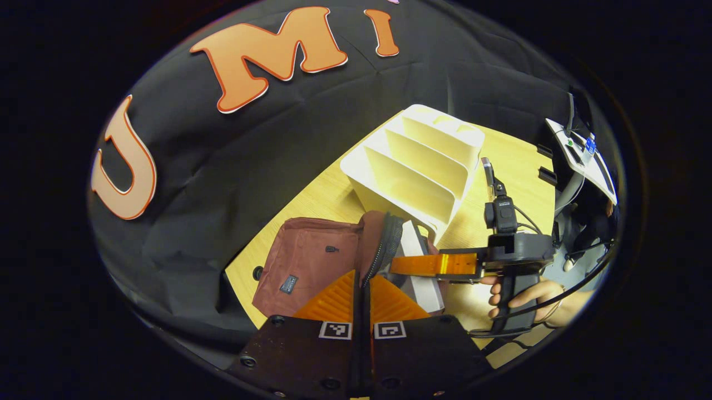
Has the wooden table located at (334,189) got more than 140 cm of space between it and the camera?
[a] No [b] Yes
[a]
I need the actual distance from the maroon schoolbag located at (311,261) to the wooden table located at (334,189), not the on-screen one.
[a] 30 cm [b] 55 cm
[a]
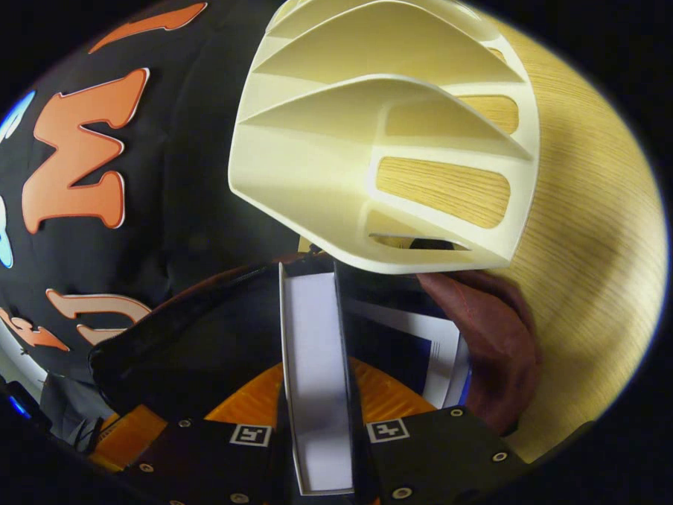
Has the white-covered book located at (316,323) got more than 30 cm of space between it and the camera?
[a] Yes [b] No
[b]
I need the actual distance from the white-covered book located at (316,323) to the point at (353,174), not the on-screen one.
[a] 22 cm [b] 46 cm
[a]
